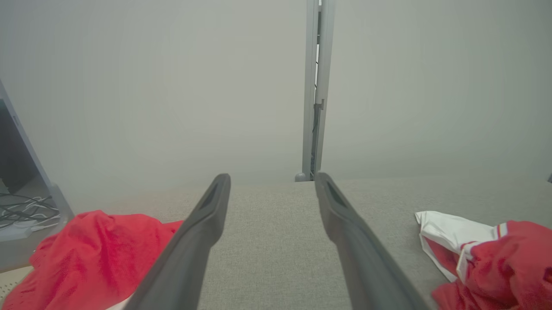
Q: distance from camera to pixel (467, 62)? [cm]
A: 62.5
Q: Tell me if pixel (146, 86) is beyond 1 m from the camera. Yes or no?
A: No
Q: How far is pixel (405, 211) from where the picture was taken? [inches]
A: 14.6
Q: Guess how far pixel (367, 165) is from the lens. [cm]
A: 78.8
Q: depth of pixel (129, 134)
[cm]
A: 70.2
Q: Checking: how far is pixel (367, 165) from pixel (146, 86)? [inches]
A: 31.0
